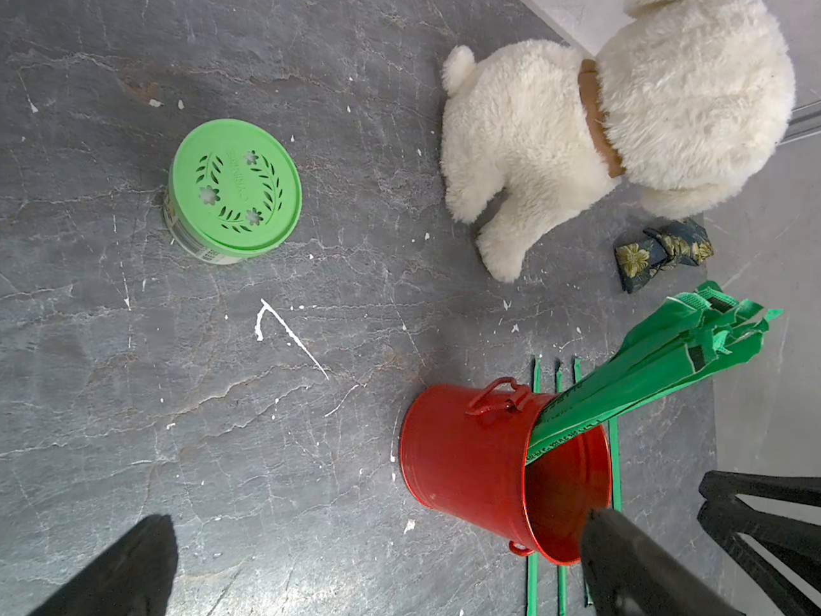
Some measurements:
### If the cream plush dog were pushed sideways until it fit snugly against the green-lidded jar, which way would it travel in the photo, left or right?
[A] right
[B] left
B

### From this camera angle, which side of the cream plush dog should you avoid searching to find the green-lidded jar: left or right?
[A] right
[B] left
A

